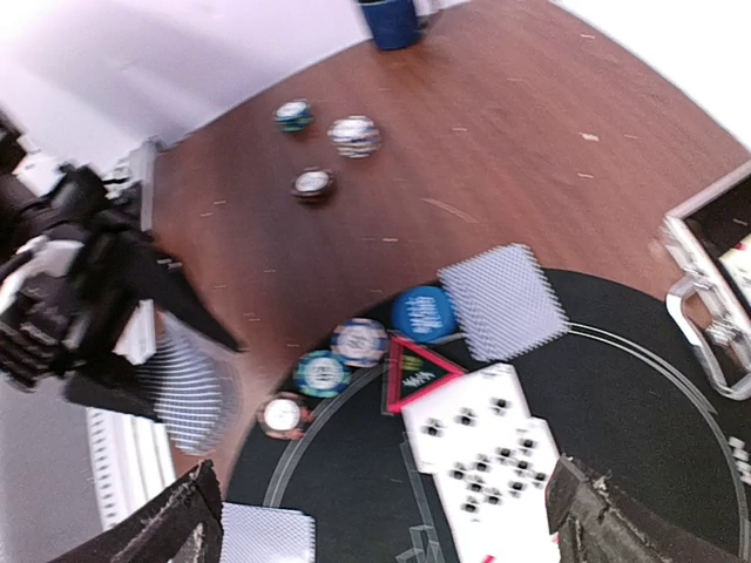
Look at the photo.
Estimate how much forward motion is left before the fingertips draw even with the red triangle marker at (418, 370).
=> 18.7 cm
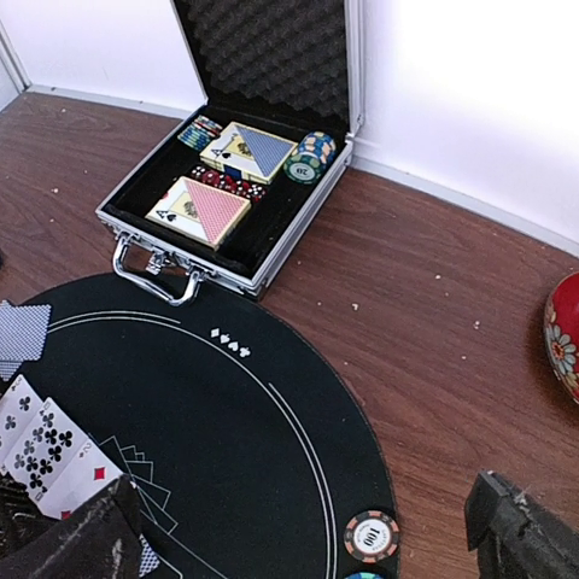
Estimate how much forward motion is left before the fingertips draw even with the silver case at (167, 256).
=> 28.6 cm
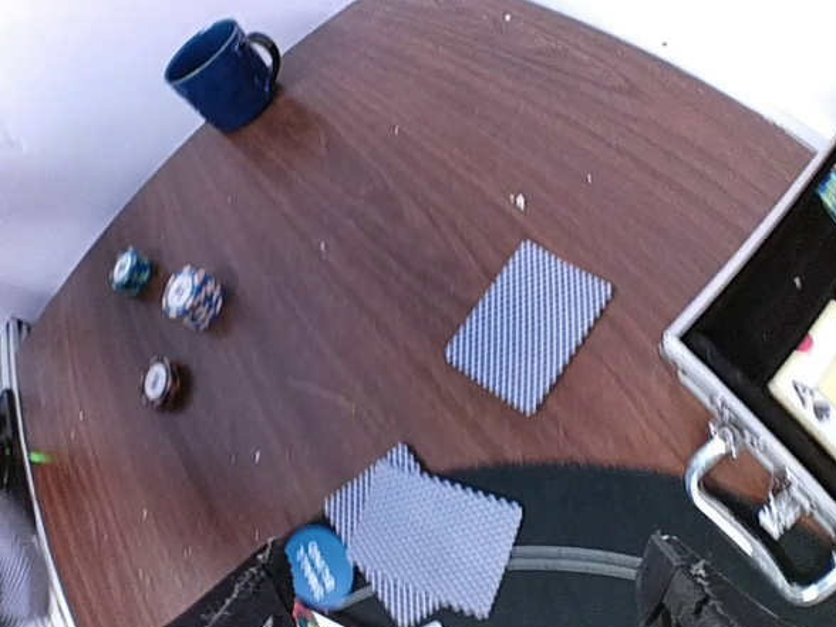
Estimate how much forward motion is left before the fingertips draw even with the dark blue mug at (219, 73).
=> 35.4 cm
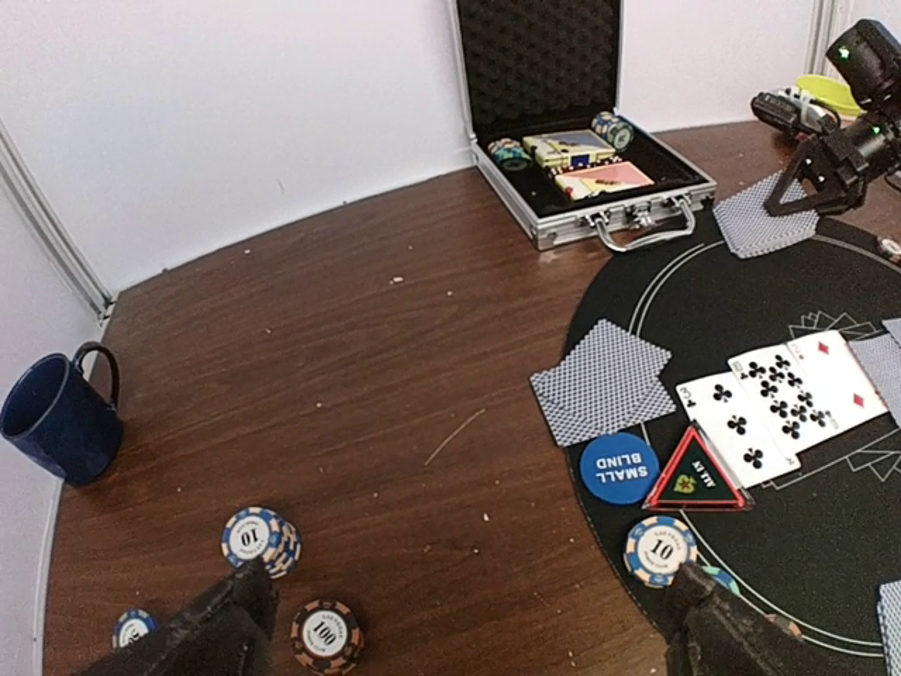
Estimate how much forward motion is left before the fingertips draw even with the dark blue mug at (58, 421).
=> 15.8 cm
